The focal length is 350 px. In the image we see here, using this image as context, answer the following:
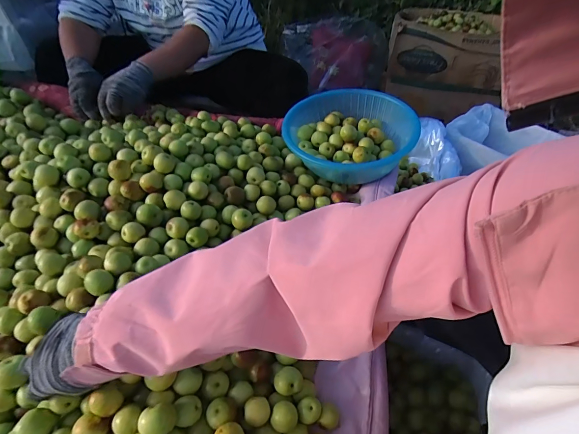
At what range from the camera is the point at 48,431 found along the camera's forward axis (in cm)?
41.1

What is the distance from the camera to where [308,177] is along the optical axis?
71.9cm

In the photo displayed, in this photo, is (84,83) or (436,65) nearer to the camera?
(84,83)

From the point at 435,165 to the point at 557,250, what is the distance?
1063 millimetres

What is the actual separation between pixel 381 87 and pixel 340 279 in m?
1.641

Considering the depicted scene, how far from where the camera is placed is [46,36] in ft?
3.771

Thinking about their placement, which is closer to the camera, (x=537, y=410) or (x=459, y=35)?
(x=537, y=410)

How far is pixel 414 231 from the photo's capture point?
228mm

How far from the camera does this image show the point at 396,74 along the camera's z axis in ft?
5.157

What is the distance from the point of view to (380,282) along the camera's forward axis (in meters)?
0.237

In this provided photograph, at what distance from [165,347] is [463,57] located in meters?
1.557

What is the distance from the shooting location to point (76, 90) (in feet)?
2.976

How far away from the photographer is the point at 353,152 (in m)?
0.718

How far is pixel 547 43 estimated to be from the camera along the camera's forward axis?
88 mm

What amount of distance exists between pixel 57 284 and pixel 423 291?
0.493 m

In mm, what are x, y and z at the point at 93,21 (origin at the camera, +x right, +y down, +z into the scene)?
(-537, -544, 1052)

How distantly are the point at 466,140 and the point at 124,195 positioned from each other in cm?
109.7

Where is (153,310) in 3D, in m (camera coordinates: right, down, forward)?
(-0.113, 0.079, 0.313)

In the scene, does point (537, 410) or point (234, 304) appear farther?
point (234, 304)

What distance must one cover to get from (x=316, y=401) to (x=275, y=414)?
5.2cm

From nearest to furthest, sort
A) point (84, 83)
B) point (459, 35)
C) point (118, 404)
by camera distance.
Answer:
point (118, 404) < point (84, 83) < point (459, 35)

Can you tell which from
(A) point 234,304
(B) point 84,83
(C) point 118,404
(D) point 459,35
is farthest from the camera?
(D) point 459,35

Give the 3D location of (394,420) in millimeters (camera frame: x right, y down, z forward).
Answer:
(184, 356, 594)
